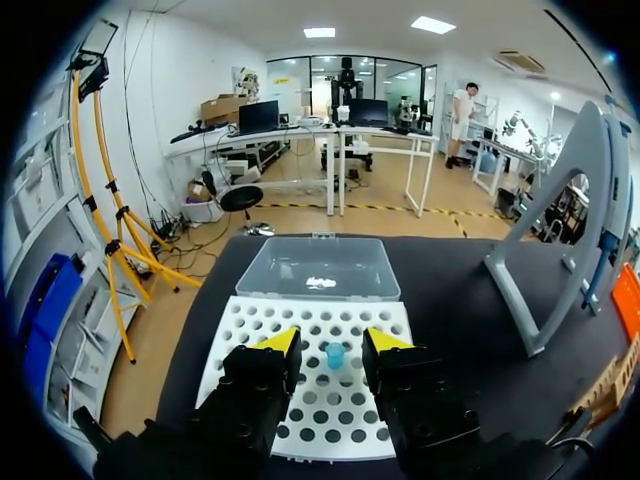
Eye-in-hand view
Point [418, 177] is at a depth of 2594 millimeters.
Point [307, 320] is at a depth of 133 millimeters.
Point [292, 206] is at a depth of 1972 millimeters.
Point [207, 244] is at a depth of 1549 millimeters.
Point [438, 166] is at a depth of 3099 millimeters.
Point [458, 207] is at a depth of 1994 millimeters.
